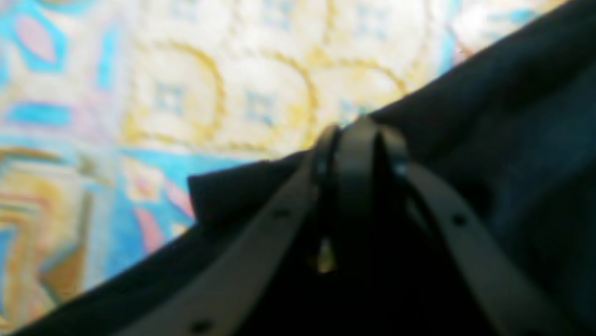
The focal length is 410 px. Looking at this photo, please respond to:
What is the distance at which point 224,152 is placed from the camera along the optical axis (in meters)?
0.148

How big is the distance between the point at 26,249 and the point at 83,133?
0.154 feet

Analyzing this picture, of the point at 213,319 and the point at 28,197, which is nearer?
the point at 213,319

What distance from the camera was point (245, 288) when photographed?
65mm

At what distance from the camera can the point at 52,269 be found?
0.162m

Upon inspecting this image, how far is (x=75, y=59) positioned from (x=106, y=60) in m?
0.011

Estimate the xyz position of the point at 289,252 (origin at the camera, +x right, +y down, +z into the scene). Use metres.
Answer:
(-0.001, 0.015, 0.075)

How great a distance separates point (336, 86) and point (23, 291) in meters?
0.134

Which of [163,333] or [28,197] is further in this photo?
[28,197]

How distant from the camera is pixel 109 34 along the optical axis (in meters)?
0.155

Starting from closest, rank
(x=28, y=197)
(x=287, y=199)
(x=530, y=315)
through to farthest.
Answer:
1. (x=530, y=315)
2. (x=287, y=199)
3. (x=28, y=197)

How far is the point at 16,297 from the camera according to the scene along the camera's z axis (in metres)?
0.165

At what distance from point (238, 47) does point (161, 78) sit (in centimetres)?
2.9

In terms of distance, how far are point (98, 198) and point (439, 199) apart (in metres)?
0.123

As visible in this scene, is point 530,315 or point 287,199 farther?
point 287,199

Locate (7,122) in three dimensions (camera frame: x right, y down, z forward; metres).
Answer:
(-0.100, -0.016, 0.163)

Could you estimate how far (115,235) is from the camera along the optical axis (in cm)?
15.7

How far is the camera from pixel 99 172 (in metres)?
0.157

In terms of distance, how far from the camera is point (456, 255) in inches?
2.63

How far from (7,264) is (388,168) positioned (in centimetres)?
14.6

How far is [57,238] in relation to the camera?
16.1cm

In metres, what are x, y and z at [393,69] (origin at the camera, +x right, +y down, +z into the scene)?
(0.032, -0.033, 0.135)

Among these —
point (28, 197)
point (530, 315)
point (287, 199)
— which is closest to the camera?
point (530, 315)
